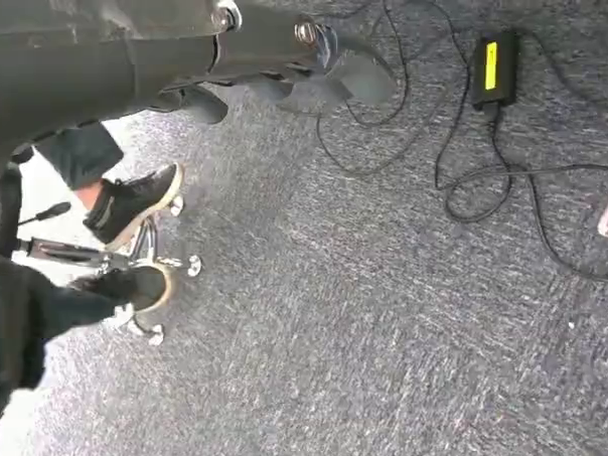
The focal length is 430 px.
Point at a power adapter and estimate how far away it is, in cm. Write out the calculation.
Position in the image: (495, 54)
Endpoints: (473, 69), (515, 70)
Size in the image = sqrt((515 - 473)**2 + (70 - 69)**2) = 42 px
Actual size ~ 6.0 cm
Depth = focal length * actual size / size in the image = 430 * 6.0 / 42 = 61.4 cm
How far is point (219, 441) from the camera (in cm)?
88.1
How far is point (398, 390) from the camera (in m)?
0.645
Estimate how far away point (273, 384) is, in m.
0.816
